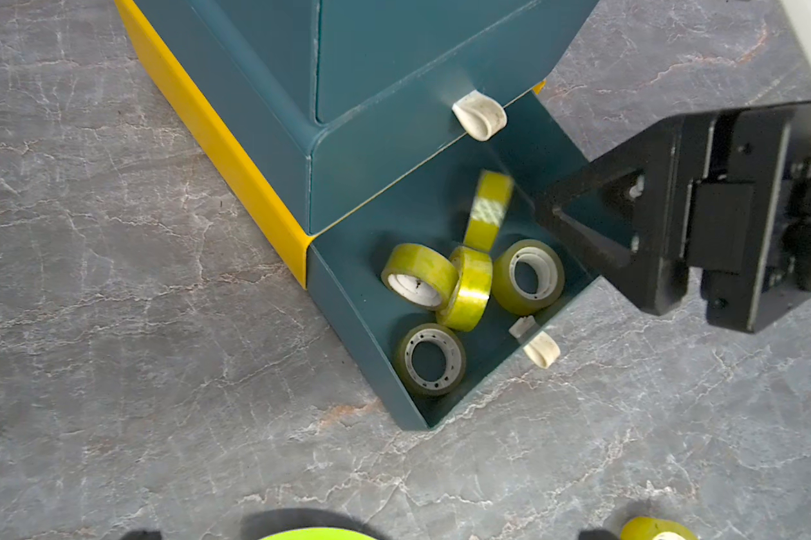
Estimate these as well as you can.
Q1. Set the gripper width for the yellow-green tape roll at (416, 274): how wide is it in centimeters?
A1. 4.3

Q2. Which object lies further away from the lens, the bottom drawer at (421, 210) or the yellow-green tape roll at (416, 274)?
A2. bottom drawer

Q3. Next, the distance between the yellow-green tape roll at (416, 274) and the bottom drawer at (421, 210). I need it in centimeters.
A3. 7.6

